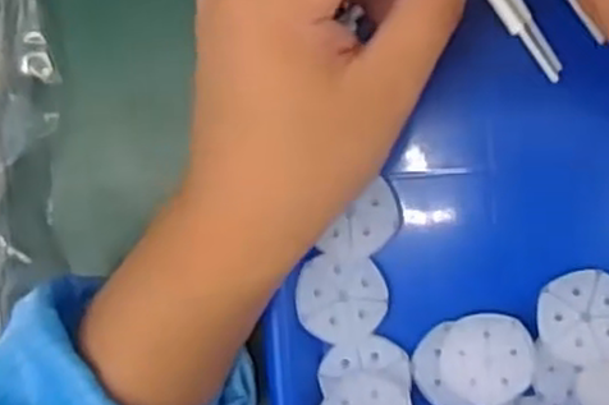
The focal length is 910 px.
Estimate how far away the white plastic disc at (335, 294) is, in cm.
37.8
